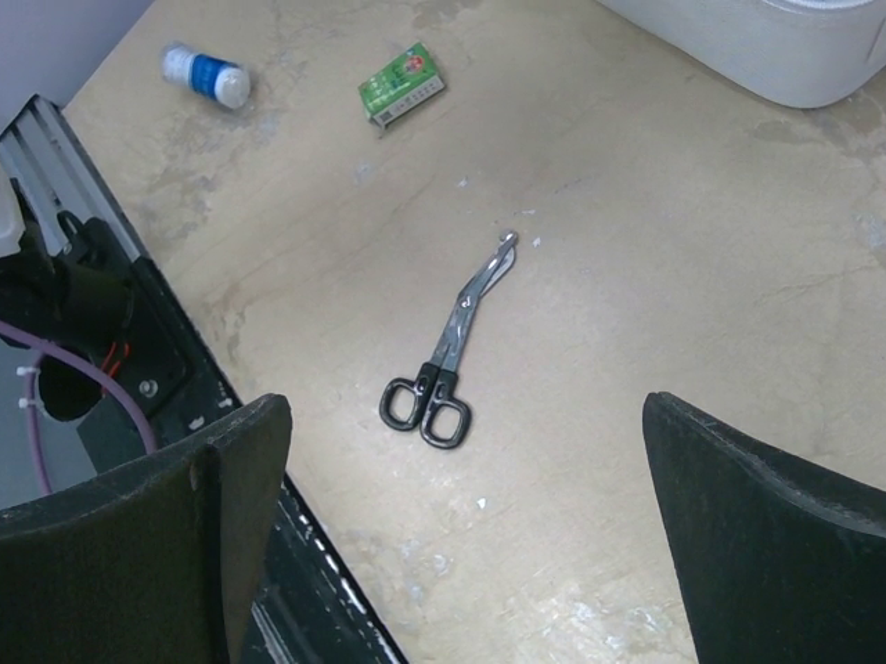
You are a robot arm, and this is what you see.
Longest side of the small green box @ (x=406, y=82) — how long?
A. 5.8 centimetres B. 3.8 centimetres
A.
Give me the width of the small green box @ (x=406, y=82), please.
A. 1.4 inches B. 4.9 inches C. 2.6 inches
A.
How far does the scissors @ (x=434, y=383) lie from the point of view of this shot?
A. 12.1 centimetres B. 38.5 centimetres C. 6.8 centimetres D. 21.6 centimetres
B.
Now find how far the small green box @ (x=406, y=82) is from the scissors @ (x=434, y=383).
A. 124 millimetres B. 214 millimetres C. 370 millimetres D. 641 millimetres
B.
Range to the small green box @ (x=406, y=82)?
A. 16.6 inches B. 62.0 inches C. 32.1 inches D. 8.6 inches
A.
